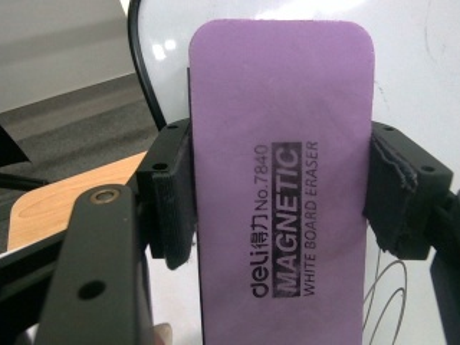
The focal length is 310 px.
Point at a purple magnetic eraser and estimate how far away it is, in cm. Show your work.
Pixel: (281, 74)
Edge pixels: (196, 182), (365, 182)
Size in pixels = 365 - 196 = 169 px
Real size ≈ 5.3 cm
Distance = focal length * real size / size in pixels = 310 * 5.3 / 169 = 9.7 cm
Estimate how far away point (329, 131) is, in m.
0.095
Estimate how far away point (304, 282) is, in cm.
10.0
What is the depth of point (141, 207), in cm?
7.8
